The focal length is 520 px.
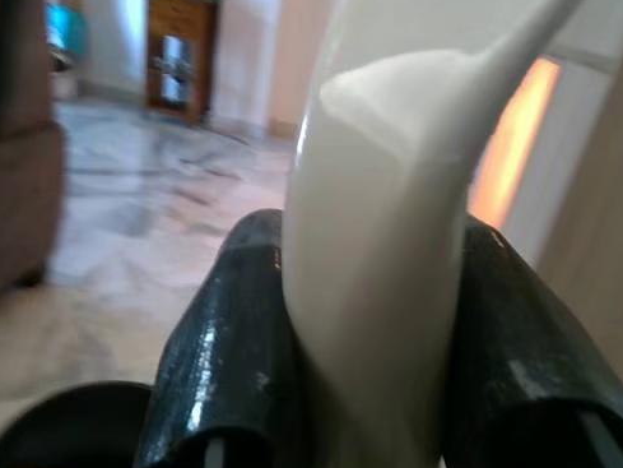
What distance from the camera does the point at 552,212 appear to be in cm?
101.6

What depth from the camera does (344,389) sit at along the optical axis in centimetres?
6.1

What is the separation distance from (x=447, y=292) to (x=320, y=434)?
2.4 centimetres

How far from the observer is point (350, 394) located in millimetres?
61

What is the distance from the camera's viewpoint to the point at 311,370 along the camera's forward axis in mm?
62

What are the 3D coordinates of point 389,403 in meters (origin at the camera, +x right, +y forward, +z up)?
(0.009, 0.062, -0.020)

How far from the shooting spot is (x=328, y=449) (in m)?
0.066

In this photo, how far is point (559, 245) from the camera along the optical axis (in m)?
0.984

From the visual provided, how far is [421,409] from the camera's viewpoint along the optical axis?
0.210ft

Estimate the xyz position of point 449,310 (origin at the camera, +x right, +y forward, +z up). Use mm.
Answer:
(16, 60, -9)

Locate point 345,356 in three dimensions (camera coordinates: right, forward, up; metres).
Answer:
(0.004, 0.059, -0.014)

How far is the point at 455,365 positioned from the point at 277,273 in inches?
0.95

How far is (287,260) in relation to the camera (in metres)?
0.062

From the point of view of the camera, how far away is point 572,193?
37.51 inches
